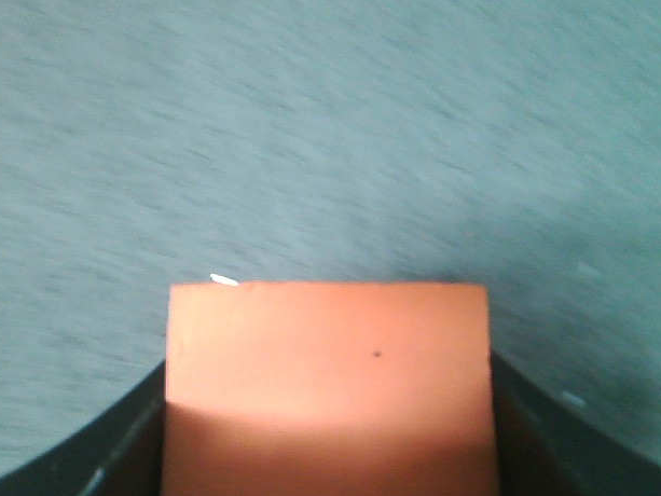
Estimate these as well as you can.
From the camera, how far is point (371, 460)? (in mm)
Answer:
90 mm
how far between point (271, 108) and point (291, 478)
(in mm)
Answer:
199 mm
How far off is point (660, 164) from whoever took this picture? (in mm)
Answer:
235 mm
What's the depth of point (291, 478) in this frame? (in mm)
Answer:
89 mm
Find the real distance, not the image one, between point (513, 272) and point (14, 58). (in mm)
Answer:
268 mm
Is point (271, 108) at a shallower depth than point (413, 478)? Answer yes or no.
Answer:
no
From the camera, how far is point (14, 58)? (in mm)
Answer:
273 mm
